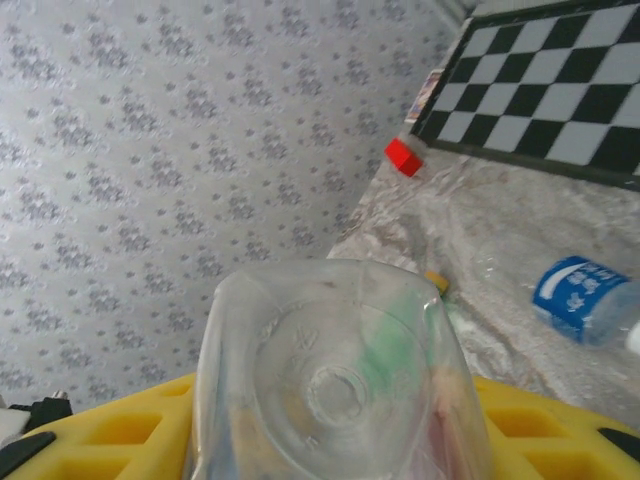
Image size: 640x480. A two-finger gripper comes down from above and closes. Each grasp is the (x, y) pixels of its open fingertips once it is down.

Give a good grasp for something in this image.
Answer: [[397, 183], [415, 134]]

